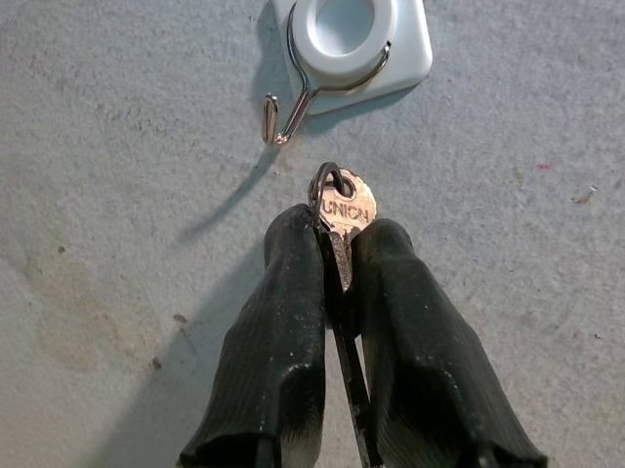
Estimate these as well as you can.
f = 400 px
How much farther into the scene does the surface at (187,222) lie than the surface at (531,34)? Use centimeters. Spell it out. Five centimetres
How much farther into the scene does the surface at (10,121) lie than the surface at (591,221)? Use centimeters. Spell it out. Six centimetres
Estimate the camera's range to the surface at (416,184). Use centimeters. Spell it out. Twelve centimetres
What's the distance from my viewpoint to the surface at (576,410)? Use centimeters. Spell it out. Eleven centimetres
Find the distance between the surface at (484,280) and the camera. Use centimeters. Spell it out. Twelve centimetres
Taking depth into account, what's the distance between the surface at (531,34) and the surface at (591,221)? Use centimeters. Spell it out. Five centimetres
